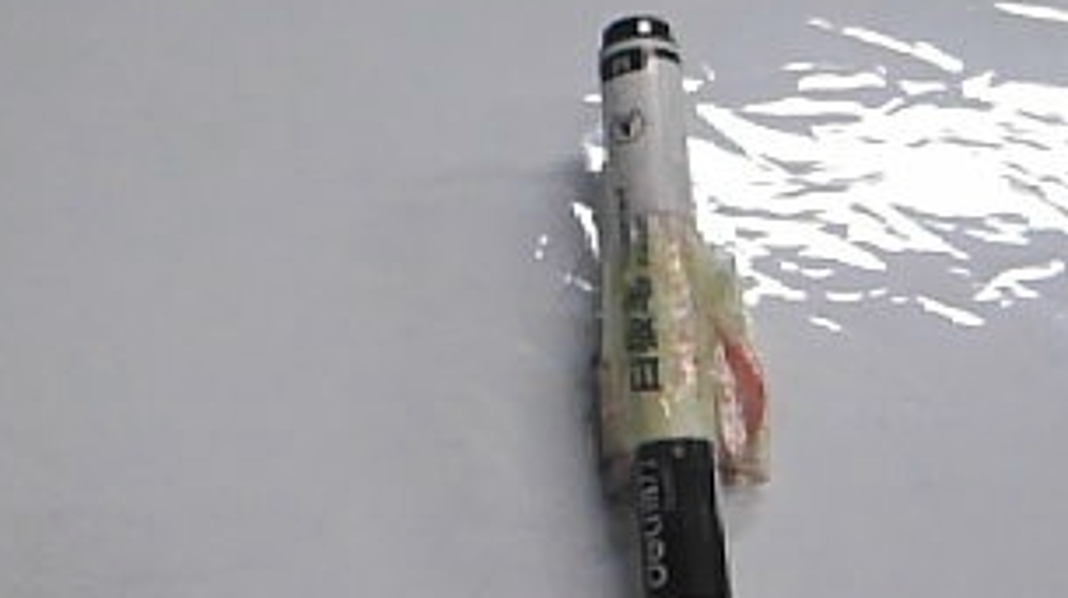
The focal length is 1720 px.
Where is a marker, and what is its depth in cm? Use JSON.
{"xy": [663, 344], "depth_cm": 28.7}
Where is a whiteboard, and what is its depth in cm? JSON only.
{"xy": [40, 571], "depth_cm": 30.0}
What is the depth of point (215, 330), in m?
0.315
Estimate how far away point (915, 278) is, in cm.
32.2
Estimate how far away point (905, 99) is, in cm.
33.3
